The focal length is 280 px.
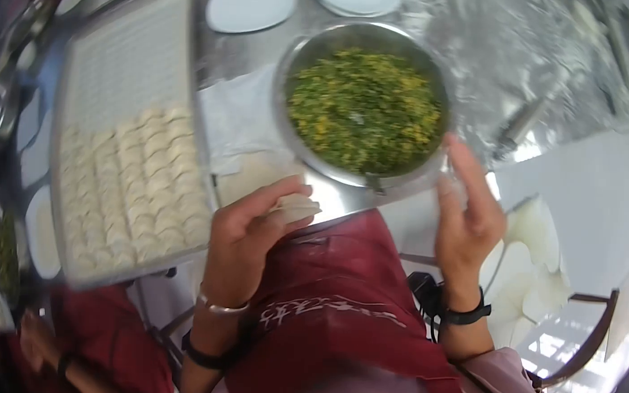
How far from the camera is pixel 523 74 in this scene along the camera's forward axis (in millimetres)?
502

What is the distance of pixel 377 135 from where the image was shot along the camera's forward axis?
0.42 meters

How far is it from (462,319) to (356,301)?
0.17m

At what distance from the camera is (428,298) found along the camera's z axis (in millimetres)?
300

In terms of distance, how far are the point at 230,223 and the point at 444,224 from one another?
0.630 feet

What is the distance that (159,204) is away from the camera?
1.334 feet

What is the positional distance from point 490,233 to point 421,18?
1.757ft

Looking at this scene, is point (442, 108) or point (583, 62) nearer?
point (442, 108)

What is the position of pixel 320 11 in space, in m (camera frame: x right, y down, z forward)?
(-0.005, -0.368, 0.466)

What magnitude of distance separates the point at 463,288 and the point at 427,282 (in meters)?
0.07

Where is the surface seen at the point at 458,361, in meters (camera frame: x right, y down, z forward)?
(0.162, 0.206, 0.259)

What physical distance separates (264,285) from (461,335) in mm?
308

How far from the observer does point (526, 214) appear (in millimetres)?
587

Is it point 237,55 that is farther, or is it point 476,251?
point 237,55

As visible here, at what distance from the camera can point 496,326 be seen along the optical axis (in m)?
0.53

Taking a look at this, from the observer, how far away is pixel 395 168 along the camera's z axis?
410mm

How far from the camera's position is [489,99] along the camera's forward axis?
1.585ft

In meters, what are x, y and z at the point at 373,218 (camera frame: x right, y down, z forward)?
(0.119, 0.045, 0.551)

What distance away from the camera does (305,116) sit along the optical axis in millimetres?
390

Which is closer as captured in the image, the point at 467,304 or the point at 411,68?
the point at 467,304

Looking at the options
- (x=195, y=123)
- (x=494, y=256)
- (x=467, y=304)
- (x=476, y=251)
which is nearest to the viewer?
(x=476, y=251)

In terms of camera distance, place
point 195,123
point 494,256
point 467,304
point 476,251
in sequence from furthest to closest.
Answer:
point 494,256
point 195,123
point 467,304
point 476,251

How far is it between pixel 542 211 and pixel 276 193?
2.461 ft
